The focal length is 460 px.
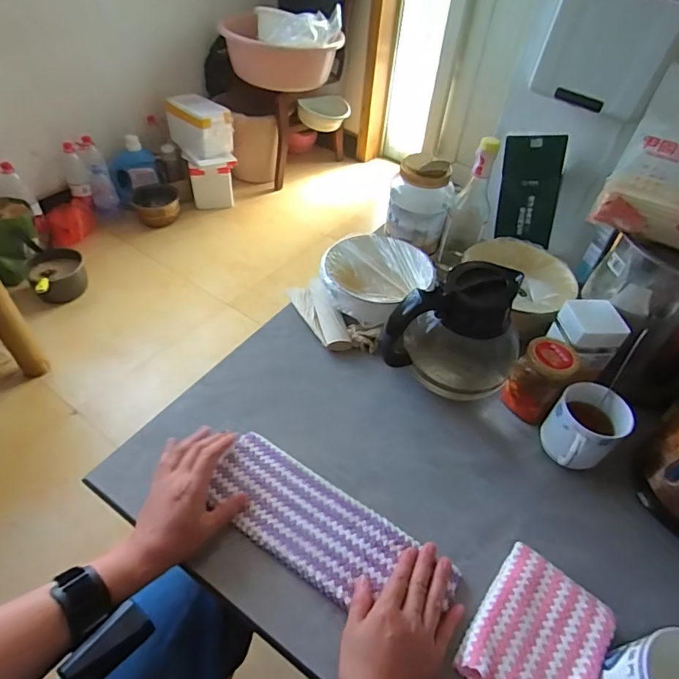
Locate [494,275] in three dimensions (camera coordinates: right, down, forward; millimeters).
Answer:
(197, -81, 578)

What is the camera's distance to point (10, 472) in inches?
45.72

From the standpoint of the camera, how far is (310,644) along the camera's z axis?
0.441 meters

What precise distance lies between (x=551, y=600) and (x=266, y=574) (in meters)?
0.289

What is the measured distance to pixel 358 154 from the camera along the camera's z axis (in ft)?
7.802

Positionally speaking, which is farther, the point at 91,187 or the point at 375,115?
the point at 375,115

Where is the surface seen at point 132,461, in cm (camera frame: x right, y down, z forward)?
(-25.5, 15.0, 56.2)

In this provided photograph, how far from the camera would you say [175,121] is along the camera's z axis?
1809mm

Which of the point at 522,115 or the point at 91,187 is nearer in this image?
the point at 522,115

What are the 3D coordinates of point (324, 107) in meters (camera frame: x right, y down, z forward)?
(-0.067, -1.036, 2.039)

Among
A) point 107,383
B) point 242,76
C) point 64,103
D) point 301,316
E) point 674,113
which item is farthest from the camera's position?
point 242,76

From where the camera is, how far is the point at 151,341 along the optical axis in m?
1.458

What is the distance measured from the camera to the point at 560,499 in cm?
55.1

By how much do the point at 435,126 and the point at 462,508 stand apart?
6.722 ft

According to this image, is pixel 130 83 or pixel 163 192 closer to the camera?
pixel 130 83

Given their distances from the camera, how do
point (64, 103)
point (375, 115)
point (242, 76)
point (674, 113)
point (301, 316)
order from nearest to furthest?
point (674, 113) < point (301, 316) < point (64, 103) < point (242, 76) < point (375, 115)

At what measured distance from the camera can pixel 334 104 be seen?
6.697 ft

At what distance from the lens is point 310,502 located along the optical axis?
52.4 cm

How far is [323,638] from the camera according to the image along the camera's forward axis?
44.6 centimetres

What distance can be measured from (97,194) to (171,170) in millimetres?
299

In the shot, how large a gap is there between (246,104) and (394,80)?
2.355 ft

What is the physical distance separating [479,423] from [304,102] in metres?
1.824

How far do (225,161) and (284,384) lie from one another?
58.14 inches
